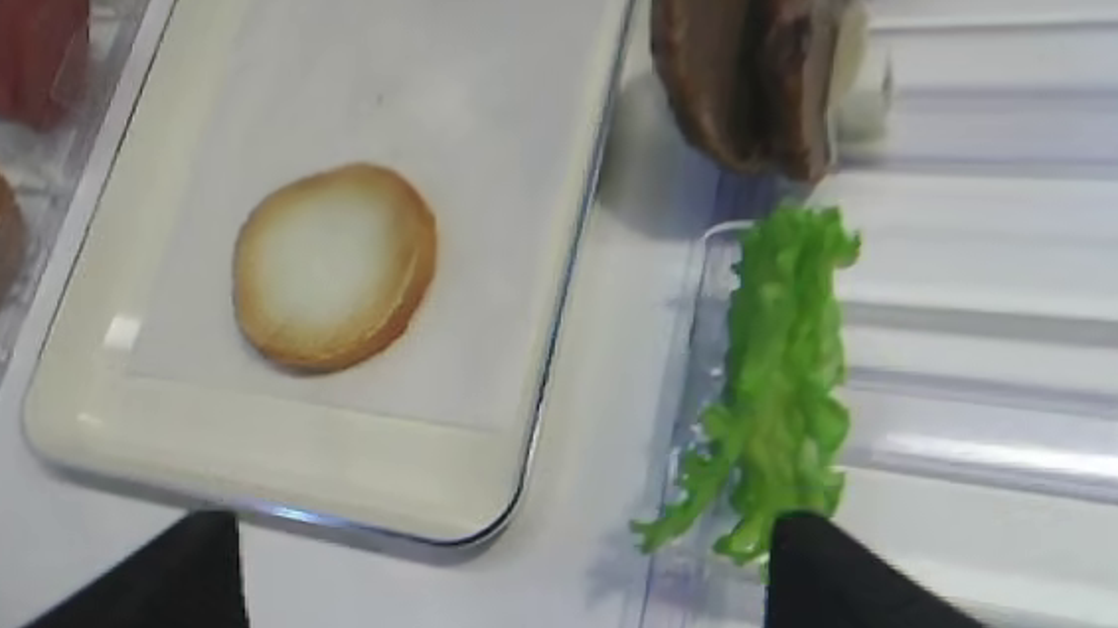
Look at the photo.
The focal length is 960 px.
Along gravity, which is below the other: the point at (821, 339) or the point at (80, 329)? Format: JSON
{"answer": "point at (80, 329)"}

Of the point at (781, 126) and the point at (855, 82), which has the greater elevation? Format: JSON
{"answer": "point at (781, 126)"}

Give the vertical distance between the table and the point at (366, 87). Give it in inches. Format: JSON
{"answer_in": 0.0}

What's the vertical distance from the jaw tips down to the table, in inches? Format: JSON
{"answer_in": 8.8}

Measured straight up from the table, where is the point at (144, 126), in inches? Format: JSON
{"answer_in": 0.8}

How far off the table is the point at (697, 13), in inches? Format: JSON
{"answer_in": 3.2}

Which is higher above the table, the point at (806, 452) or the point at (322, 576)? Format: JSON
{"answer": "point at (806, 452)"}

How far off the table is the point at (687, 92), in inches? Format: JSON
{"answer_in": 3.0}

